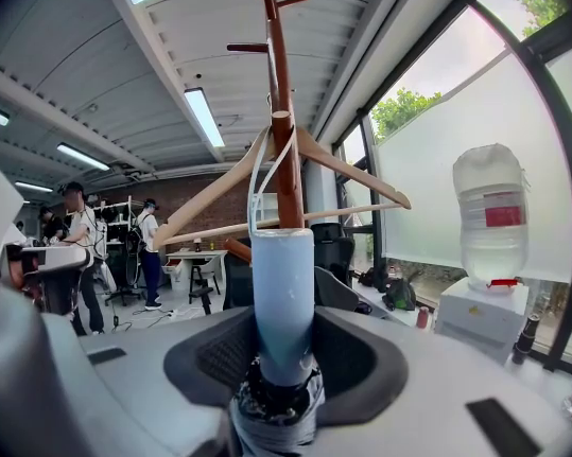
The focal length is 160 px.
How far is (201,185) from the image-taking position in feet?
11.463

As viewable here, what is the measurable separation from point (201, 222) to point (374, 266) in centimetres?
355.4

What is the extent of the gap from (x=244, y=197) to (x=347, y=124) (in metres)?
2.574

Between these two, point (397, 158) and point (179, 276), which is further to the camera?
point (179, 276)

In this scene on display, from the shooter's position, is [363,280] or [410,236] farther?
[363,280]

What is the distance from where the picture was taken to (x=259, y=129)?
102.28 inches

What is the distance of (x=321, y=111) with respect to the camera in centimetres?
204.1

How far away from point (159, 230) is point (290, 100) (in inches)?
10.24

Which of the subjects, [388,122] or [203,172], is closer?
[388,122]

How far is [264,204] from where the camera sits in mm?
3404

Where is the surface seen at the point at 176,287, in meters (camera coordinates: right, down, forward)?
(-2.275, 1.242, 2.849)

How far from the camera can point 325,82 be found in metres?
1.588

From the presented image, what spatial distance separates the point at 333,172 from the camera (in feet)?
8.679

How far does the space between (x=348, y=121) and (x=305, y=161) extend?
5.279ft

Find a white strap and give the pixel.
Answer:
(254, 197)

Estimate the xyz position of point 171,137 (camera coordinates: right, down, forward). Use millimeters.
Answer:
(-2141, -1710, 2378)

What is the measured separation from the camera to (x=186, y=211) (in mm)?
202

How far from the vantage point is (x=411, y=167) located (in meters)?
1.218

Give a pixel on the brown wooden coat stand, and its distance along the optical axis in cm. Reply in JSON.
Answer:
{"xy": [280, 91], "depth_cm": 18.2}
